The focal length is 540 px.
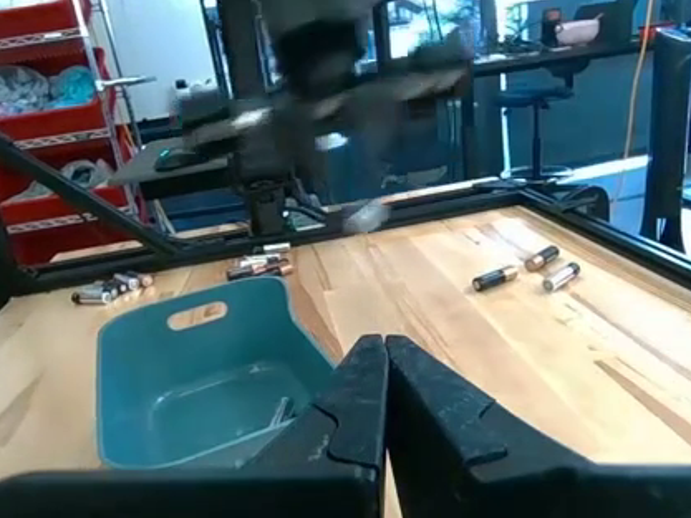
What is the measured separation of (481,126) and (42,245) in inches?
109.95

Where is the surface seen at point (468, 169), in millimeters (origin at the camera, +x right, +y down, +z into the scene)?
(688, -503, 3053)

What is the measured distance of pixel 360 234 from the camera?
2.525ft

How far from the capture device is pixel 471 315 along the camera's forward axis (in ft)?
1.637

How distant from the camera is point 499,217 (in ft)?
2.469

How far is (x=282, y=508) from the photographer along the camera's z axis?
3.5 centimetres

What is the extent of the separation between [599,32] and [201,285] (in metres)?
2.484

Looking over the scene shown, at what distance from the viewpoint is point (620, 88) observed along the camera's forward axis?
11.463 feet

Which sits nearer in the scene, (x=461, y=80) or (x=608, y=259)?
(x=461, y=80)

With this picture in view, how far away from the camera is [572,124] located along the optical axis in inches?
140.48

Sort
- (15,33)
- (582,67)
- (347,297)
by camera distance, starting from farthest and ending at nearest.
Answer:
(582,67) > (15,33) > (347,297)

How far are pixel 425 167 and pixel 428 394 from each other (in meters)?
3.329

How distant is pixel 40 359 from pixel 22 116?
1.334 meters

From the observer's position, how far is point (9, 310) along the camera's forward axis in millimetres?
676

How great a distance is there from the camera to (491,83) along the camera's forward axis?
3.464 meters

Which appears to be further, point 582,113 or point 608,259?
point 582,113

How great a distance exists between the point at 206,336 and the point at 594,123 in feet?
12.167

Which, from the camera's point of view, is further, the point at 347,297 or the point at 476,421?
the point at 347,297

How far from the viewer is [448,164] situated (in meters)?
3.317

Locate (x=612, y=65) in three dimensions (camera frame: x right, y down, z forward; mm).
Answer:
(1698, -1236, 3457)

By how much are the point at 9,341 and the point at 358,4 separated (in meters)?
0.534

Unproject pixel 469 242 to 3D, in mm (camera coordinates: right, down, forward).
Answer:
(155, -21, 677)

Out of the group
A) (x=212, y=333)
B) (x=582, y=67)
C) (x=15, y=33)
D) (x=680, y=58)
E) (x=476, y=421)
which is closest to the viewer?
(x=476, y=421)
